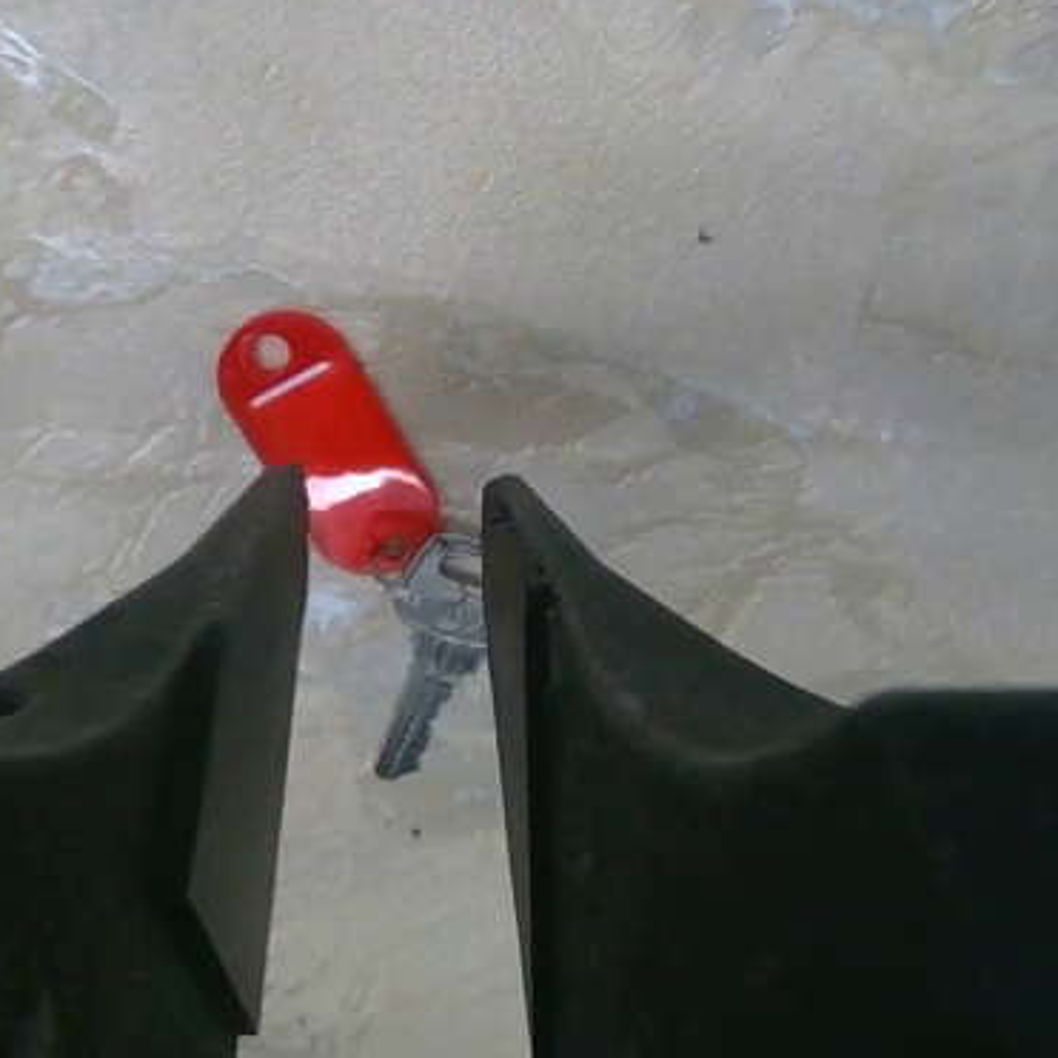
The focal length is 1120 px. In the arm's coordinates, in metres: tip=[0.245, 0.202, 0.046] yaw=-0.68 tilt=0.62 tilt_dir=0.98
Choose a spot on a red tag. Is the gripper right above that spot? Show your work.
Red tag: at (300, 394)
Going straight down, the gripper lands at: (405, 434)
Error right in the image ≈ -0.016 m
Error up in the image ≈ 0.007 m
Image right, in the arm's axes = (cos(yaw), sin(yaw)) = (cos(-0.68), sin(-0.68)) = (0.778, -0.629)
Image up, in the arm's axes = (-sin(yaw), cos(yaw)) = (0.629, 0.778)
Move = error right × image right + error up × image up = -0.016 × (0.778, -0.629) + 0.007 × (0.629, 0.778) = (-0.008, 0.016) m
New position = tip + move = (0.245, 0.202) + (-0.008, 0.016) = (0.237, 0.218) m
Length of the move = √((-0.008)² + 0.016²) = 0.018 m
Lined up (within 0.02 m)? 0.018 < 0.02, so yes
